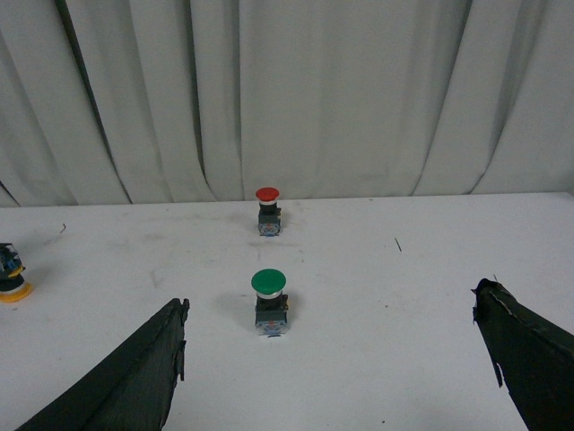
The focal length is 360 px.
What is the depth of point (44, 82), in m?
0.565
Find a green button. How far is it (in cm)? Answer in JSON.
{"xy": [267, 282], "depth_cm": 38.6}
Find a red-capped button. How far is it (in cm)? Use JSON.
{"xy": [267, 193], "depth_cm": 57.3}
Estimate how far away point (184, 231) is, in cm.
61.9
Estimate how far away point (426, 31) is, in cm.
52.8
